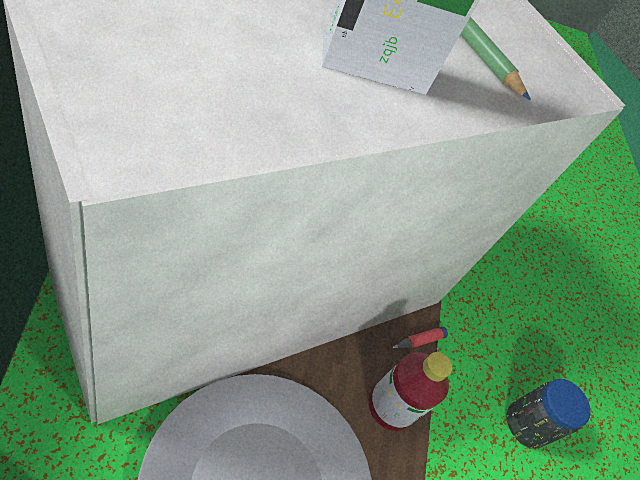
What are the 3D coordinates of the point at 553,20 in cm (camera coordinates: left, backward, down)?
(-63.0, -152.2, -59.2)

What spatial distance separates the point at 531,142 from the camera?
51.9 cm

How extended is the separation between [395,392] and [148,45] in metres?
0.47

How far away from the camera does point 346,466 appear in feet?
2.20

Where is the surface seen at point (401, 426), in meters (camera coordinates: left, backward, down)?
(-0.103, -0.713, 0.236)

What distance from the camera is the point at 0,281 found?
3.995ft

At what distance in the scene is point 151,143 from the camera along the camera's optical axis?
0.35m

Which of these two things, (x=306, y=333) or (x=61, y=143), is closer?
(x=61, y=143)

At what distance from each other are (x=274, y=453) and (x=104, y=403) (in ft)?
0.67

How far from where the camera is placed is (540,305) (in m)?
0.93

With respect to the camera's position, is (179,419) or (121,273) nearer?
(121,273)

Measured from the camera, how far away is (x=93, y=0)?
0.41 meters

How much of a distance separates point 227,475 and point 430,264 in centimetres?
33.9

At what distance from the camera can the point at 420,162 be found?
454mm

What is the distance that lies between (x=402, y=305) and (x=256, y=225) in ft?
1.36

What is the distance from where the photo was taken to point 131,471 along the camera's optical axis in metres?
0.61

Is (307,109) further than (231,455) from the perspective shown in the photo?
No
